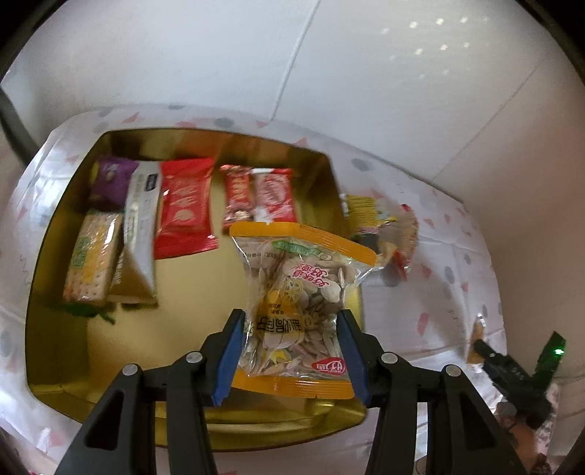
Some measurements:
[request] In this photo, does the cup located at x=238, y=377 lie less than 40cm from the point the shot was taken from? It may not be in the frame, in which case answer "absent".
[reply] absent
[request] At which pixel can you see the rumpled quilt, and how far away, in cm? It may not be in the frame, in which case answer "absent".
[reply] absent
[request] At which pixel can you see a purple packet, and how far away, in cm? It may not be in the frame, in which case answer "absent".
[reply] x=110, y=179, 16.1cm
